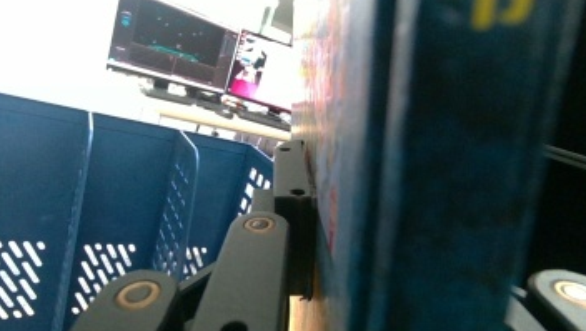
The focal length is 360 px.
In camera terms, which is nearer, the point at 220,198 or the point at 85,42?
the point at 220,198

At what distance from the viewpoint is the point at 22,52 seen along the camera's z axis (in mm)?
1255

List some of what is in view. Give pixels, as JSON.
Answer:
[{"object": "book", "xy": [410, 183]}]

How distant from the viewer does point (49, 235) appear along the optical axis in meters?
0.347

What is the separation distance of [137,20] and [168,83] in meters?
0.320

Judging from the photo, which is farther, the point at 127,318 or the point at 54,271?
the point at 54,271

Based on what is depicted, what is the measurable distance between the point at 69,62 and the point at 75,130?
128.2 centimetres

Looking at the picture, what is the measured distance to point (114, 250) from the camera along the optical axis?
383 mm

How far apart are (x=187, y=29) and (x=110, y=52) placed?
15.00 inches

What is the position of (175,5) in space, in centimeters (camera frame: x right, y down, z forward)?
(-53.0, -72.1, 165.1)

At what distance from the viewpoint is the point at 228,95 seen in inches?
81.68

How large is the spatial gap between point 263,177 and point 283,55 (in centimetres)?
178.1

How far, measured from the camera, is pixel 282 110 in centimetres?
215.7

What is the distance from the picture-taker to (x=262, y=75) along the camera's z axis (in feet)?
6.801

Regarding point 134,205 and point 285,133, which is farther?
point 285,133

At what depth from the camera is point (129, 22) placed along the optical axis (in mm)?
1517

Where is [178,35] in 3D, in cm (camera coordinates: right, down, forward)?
(-53.2, -60.5, 170.4)

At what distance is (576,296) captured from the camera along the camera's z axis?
6.0 centimetres
